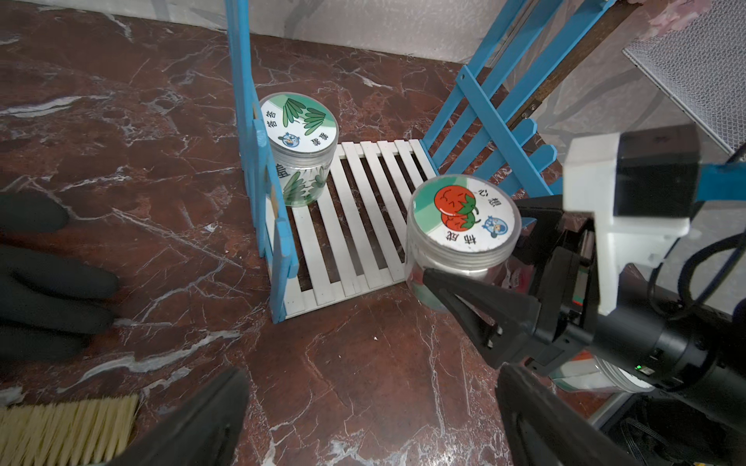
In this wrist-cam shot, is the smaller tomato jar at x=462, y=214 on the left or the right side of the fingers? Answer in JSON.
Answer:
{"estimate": "right"}
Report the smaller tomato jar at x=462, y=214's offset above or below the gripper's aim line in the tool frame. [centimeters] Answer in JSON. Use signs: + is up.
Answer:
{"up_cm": 0.9}
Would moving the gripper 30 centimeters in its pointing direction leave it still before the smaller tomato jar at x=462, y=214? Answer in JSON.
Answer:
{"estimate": false}
